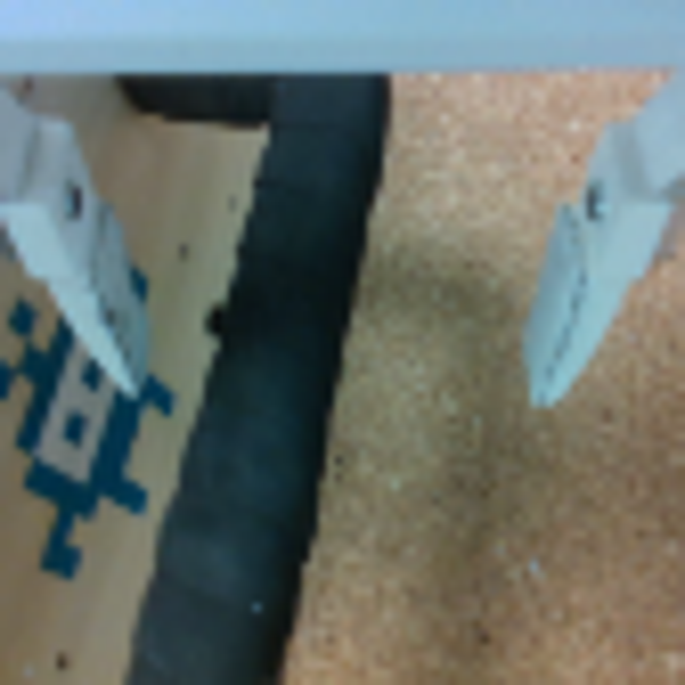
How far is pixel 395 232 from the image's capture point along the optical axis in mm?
383

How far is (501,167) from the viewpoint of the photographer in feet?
1.268

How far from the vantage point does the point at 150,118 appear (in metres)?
0.266

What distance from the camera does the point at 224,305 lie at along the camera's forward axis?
0.631 feet

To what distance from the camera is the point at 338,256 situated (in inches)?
7.71

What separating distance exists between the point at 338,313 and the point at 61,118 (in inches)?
3.78

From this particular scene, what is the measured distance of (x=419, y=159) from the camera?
0.397m

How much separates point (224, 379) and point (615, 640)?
0.603 ft

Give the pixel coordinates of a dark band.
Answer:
(265,387)

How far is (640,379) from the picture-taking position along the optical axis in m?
0.329

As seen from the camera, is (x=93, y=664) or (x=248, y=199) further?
(x=248, y=199)

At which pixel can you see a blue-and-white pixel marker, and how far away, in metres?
(77, 411), 0.238 metres

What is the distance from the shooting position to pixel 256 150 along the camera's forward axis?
337mm

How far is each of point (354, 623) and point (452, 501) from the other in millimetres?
57

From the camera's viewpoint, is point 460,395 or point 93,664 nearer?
point 93,664

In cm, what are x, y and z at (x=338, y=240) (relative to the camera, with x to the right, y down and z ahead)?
(-0.3, -2.4, 19.7)

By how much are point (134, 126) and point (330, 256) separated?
9.9 cm

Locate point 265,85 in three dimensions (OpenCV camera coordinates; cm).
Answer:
(-2.2, -6.7, 22.4)

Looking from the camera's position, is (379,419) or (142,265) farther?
(379,419)
